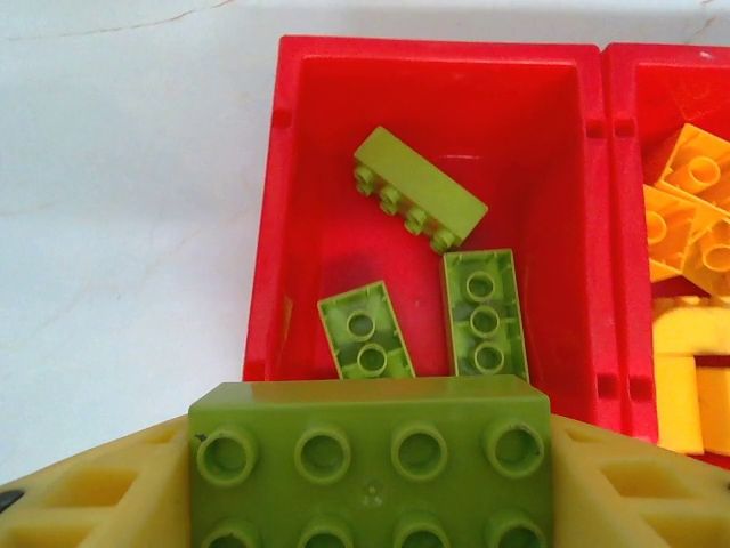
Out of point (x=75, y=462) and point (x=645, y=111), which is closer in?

Point (x=75, y=462).

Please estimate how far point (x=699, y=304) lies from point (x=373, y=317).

13.8 centimetres.

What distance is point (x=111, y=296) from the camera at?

23.0 centimetres.

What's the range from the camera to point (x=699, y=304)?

18.7 centimetres.

